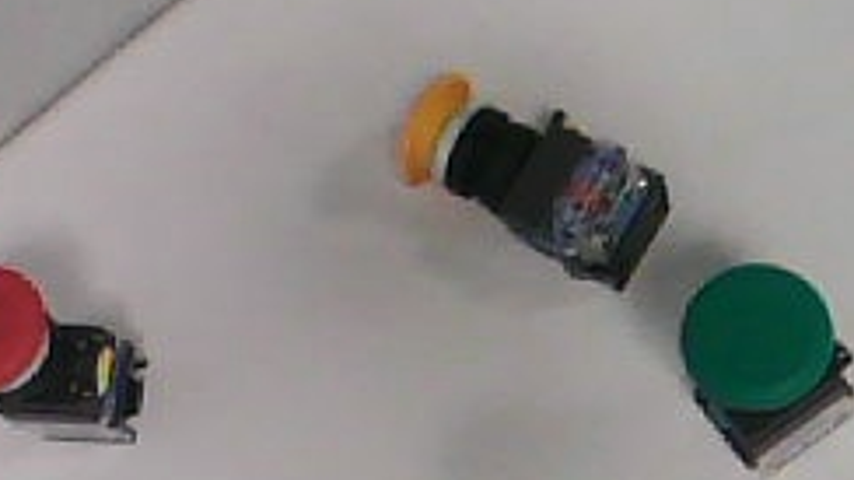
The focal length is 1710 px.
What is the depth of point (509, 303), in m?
0.53
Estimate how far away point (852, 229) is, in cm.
51.0
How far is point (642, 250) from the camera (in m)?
0.52
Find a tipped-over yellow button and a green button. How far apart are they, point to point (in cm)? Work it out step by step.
Tipped-over yellow button: at (449, 96), depth ≈ 51.7 cm
Green button: at (754, 327), depth ≈ 42.9 cm
Offset across the image ≈ 10.9 cm
Depth offset = 51.7 − 42.9 = 8.8 cm
Total distance = √(offset across the image² + depth offset²) = √(10.9² + 8.8²) = 14.0 cm
